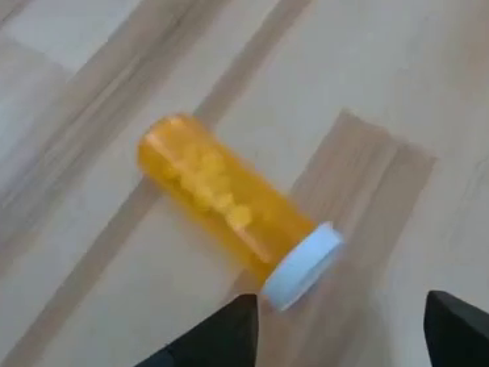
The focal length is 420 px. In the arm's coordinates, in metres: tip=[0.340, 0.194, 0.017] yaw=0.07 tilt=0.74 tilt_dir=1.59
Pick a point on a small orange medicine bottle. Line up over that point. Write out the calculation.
Small orange medicine bottle: at (287, 247)
Spot straight below the gripper: (333, 326)
Offset right in the picture ≈ -0.015 m
Offset up in the picture ≈ 0.018 m
Picture right, in the arm's axes = (cos(yaw), sin(yaw)) = (cos(0.07), sin(0.07)) = (0.998, 0.070)
Picture up, in the arm's axes = (-sin(yaw), cos(yaw)) = (-0.070, 0.998)
Move = offset right · picture right + offset up · picture up = -0.015 · (0.998, 0.070) + 0.018 · (-0.070, 0.998) = (-0.016, 0.017) m
New position = tip + move = (0.340, 0.194) + (-0.016, 0.017) = (0.324, 0.211) m
Distance to move = √((-0.016)² + 0.017²) = 0.023 m
Lined up before moving (within 0.02 m)? 0.023 ≥ 0.02, so no
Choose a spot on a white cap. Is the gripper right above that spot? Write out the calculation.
White cap: at (313, 255)
Spot straight below the gripper: (333, 326)
Offset right in the picture ≈ -0.008 m
Offset up in the picture ≈ 0.015 m
Picture right, in the arm's axes = (cos(yaw), sin(yaw)) = (cos(0.07), sin(0.07)) = (0.998, 0.070)
Picture up, in the arm's axes = (-sin(yaw), cos(yaw)) = (-0.070, 0.998)
Move = offset right · picture right + offset up · picture up = -0.008 · (0.998, 0.070) + 0.015 · (-0.070, 0.998) = (-0.009, 0.014) m
New position = tip + move = (0.340, 0.194) + (-0.009, 0.014) = (0.331, 0.208) m
Distance to move = √((-0.009)² + 0.014²) = 0.017 m
Lined up (within 0.02 m)? 0.017 < 0.02, so yes
